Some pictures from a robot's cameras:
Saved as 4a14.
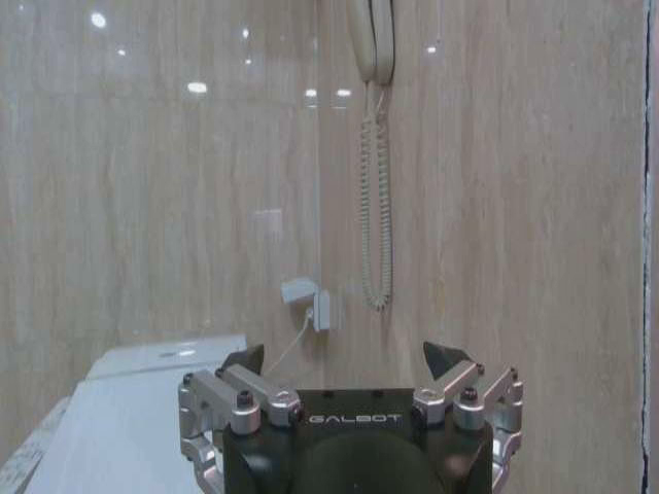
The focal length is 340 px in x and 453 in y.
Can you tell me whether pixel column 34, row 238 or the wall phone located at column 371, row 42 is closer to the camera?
wall phone located at column 371, row 42

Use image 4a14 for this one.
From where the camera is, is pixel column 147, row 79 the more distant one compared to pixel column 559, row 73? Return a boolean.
true

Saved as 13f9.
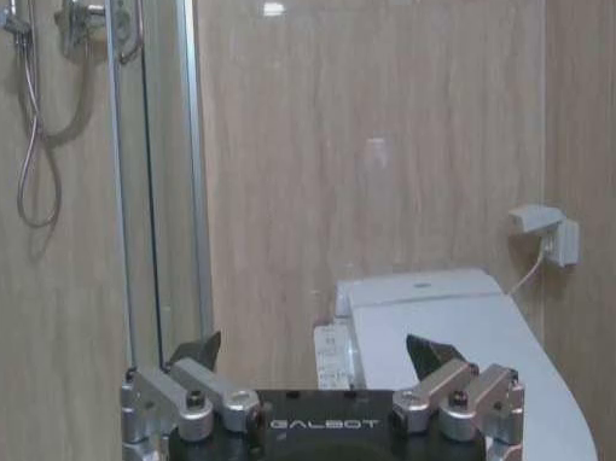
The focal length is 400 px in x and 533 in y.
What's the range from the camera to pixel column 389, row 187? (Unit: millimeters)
1135

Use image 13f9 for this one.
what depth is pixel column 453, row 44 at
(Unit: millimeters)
1112

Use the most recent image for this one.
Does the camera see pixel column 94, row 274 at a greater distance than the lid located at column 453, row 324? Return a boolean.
true

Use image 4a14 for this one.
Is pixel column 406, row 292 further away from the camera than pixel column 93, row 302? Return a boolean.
false

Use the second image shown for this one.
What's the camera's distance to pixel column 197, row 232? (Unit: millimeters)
1074

